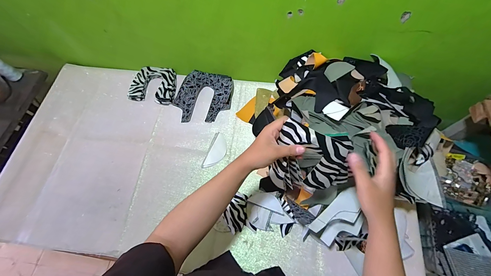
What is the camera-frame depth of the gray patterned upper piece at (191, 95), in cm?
76.6
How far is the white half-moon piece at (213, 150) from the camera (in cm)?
69.7
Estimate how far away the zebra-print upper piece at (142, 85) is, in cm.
79.2
